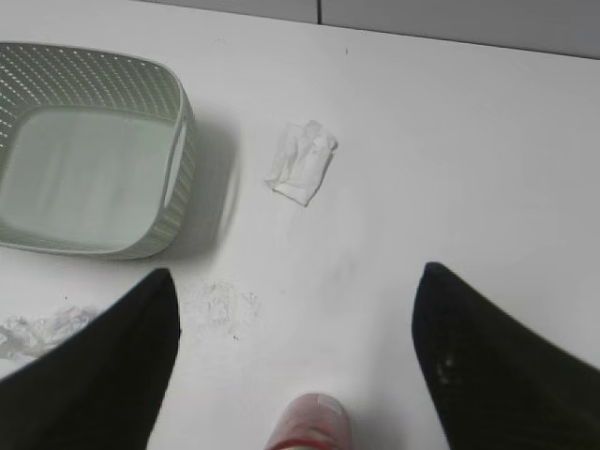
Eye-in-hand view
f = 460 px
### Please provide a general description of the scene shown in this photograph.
The view looks down on a white surface on which a pale green basket with a perforated side stands at the left. A crumpled white tissue or cloth lies near the centre, while a patch of fine specks and some crumpled, whitish material lie lower on the left. Two dark, blurred gripper fingers enter from the bottom, with a rounded reddish object between them at the lower edge.

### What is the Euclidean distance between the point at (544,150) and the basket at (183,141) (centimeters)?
29.1

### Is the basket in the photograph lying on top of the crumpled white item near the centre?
No, it is not.

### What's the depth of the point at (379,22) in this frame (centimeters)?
41.8

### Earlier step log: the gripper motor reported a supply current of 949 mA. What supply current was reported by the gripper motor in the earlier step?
The gripper motor reported a supply current of 949 mA.

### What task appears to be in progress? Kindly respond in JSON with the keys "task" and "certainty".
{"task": "tidying or cleaning a white surface, possibly by placing litter into the basket", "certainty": "moderate"}

